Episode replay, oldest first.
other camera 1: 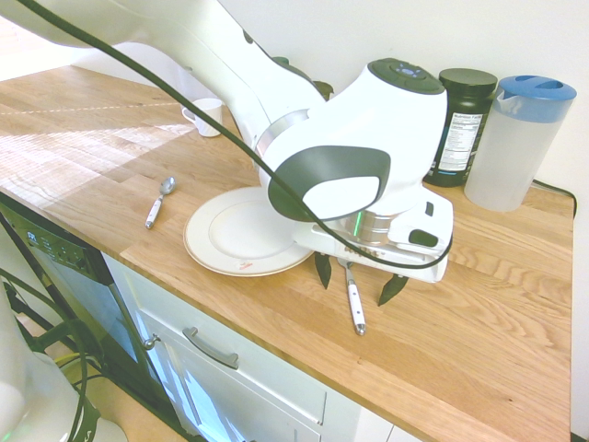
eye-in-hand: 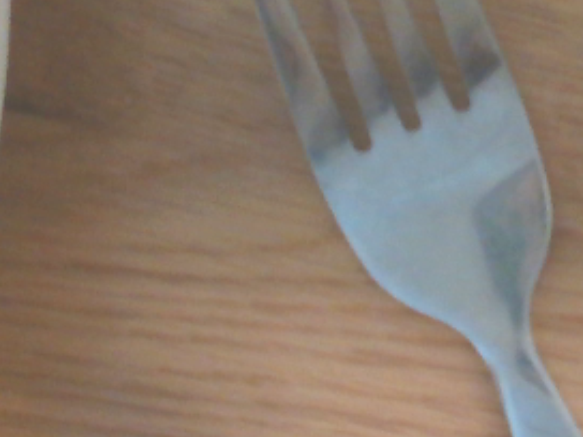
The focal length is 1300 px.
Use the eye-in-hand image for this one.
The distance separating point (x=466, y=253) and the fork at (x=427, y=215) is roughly 7 mm.
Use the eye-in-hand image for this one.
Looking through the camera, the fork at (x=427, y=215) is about 154 mm away.
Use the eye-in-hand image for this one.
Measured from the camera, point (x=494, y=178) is 154 mm away.
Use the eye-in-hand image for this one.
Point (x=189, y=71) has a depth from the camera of 163 mm.
